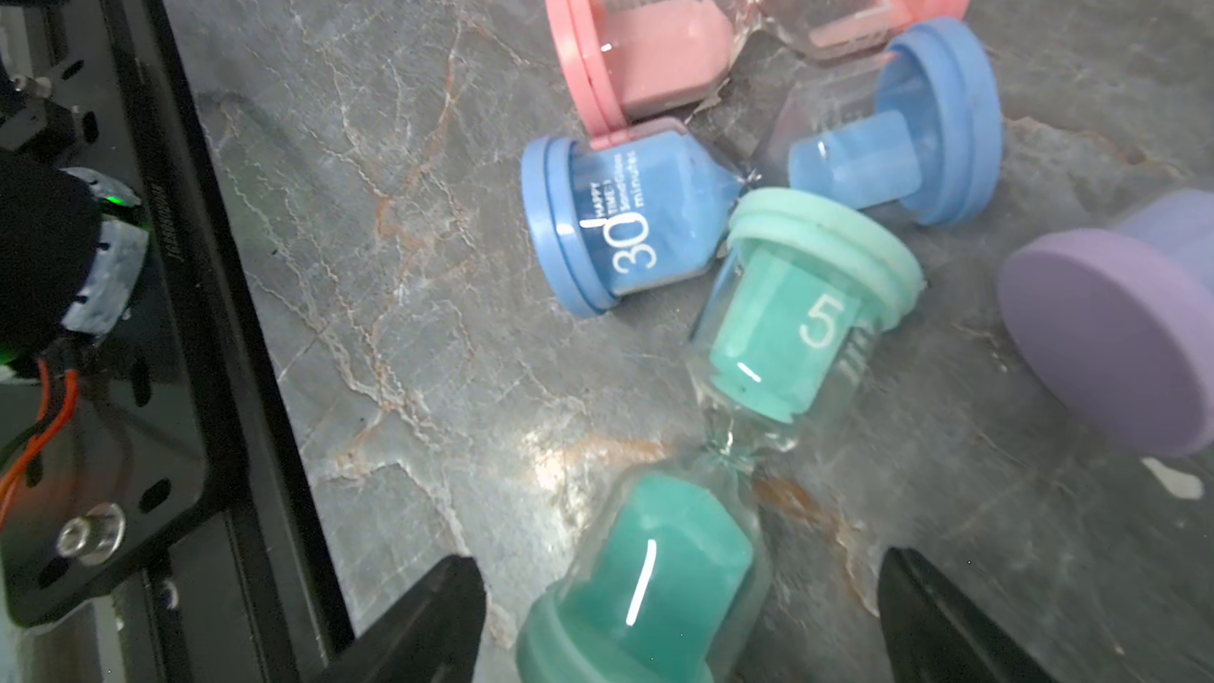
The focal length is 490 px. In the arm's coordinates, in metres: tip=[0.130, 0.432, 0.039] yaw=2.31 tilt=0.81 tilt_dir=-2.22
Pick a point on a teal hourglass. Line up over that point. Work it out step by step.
Teal hourglass: at (675, 580)
Going straight down, the gripper lands at: (684, 576)
Offset right in the picture ≈ -0.002 m
Offset up in the picture ≈ -0.001 m
Picture right, in the arm's axes = (cos(yaw), sin(yaw)) = (cos(2.31), sin(2.31)) = (-0.674, 0.739)
Picture up, in the arm's axes = (-sin(yaw), cos(yaw)) = (-0.739, -0.674)
Move = offset right * picture right + offset up * picture up = -0.002 * (-0.674, 0.739) + (-0.001) * (-0.739, -0.674) = (0.002, -0.001) m
Target = tip + move = (0.130, 0.432) + (0.002, -0.001) = (0.132, 0.431) m
Distance to move = sqrt(0.002^2 + (-0.001)^2) = 0.002 m
Already lined up (within 0.02 m)? 0.002 < 0.02, so yes
